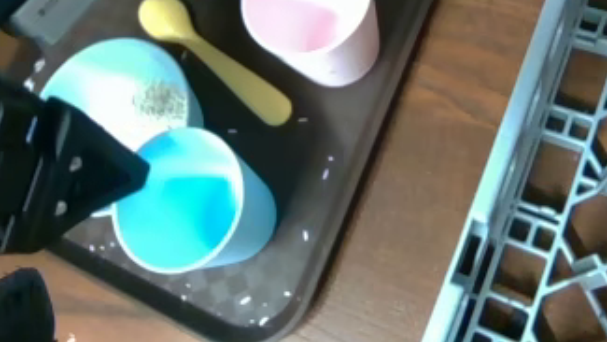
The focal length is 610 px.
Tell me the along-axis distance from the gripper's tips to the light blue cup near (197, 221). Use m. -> 0.235 metres
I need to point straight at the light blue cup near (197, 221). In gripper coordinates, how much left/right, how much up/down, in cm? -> 8.8 centimetres left, 15.4 centimetres down
